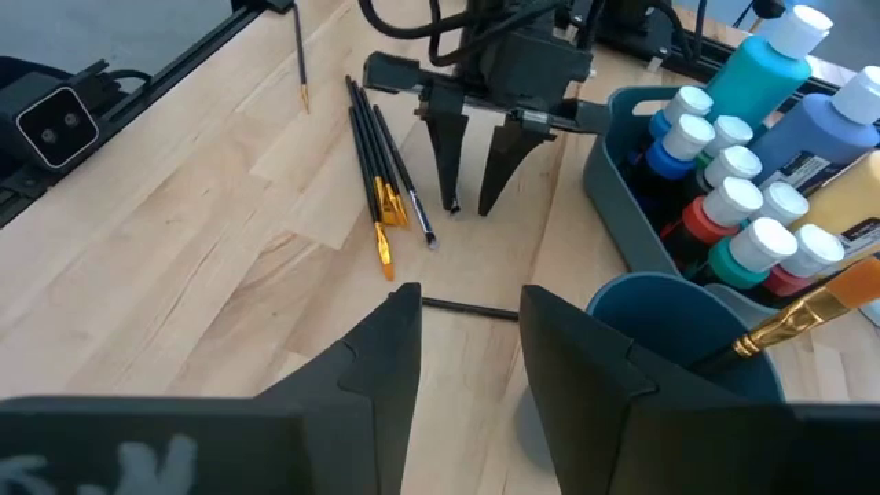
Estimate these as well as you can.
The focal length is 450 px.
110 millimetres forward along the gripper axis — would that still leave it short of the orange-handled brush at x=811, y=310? no
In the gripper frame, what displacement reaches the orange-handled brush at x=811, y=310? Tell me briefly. Go 130 millimetres right, 23 millimetres down and 51 millimetres forward.
